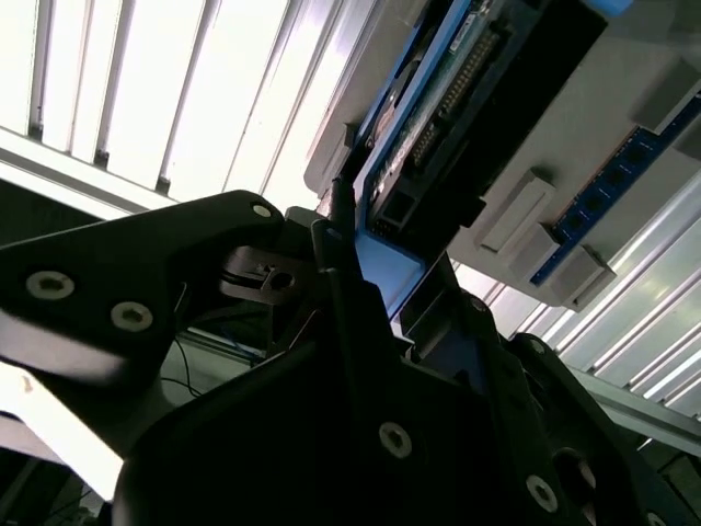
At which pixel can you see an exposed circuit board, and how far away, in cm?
(459,77), 10.0 cm

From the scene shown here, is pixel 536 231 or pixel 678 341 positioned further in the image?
pixel 678 341

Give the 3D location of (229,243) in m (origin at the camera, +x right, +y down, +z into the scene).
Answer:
(-0.027, -0.004, 0.096)

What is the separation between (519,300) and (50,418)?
1.000 ft

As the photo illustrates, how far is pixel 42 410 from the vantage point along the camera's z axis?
0.213ft

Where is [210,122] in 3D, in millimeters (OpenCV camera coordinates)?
(-82, -82, 257)

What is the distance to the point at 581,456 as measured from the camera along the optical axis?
0.089m

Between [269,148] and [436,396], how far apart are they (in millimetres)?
214

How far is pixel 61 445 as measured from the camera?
65 millimetres

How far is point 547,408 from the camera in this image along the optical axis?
10.0 cm

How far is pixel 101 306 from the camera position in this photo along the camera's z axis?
0.066 m

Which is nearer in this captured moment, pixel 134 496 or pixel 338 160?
pixel 134 496

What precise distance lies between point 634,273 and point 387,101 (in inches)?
9.01

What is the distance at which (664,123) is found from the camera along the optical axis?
8.64 inches

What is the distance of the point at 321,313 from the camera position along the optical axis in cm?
9.1

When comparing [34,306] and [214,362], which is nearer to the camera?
[34,306]

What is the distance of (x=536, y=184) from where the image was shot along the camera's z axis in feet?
0.827

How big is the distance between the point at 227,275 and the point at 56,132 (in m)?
0.233
